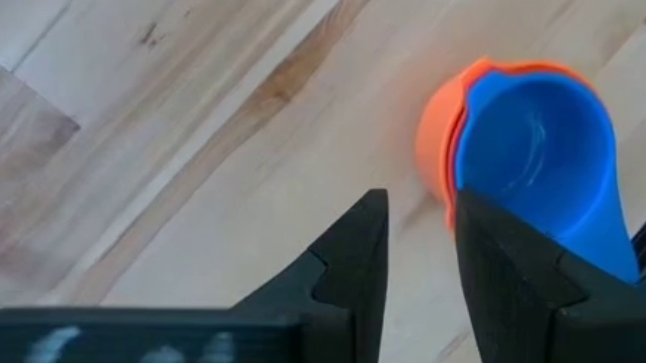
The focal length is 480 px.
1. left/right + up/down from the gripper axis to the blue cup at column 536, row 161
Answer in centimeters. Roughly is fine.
right 7 centimeters; down 5 centimeters
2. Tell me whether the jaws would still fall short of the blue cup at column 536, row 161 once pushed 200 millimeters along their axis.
no
